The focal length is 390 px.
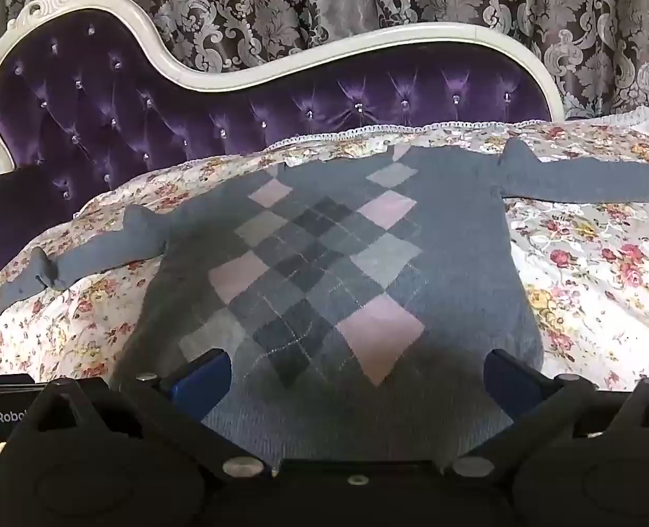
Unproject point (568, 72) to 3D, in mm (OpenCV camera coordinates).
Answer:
(462, -376, 580)

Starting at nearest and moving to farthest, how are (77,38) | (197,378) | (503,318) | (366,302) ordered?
1. (197,378)
2. (503,318)
3. (366,302)
4. (77,38)

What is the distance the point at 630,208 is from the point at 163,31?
0.921m

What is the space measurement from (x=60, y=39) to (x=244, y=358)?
83.8 centimetres

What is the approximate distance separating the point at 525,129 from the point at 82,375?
0.699m

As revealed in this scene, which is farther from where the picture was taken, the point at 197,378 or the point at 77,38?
the point at 77,38

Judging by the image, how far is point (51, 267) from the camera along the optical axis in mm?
463

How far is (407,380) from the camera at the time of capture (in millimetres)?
224

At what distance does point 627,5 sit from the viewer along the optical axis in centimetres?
42.8

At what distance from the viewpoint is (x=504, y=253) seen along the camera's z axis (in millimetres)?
302

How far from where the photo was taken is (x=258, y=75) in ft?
2.280

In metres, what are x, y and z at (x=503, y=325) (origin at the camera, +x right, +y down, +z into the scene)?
(0.120, 0.042, 0.241)

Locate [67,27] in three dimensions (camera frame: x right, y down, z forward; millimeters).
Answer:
(-581, -513, 602)

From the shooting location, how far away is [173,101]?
2.356 ft

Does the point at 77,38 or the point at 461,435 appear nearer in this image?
the point at 461,435

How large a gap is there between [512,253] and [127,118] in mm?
768

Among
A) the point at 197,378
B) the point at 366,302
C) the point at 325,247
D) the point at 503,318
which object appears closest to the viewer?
the point at 197,378

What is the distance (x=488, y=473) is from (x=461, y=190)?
15.57 inches

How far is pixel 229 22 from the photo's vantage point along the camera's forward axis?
2.224 ft

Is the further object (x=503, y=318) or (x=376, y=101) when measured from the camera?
(x=376, y=101)

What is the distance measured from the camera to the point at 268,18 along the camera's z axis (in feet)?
2.125

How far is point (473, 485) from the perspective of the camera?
50 millimetres

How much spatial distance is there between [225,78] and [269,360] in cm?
65.4
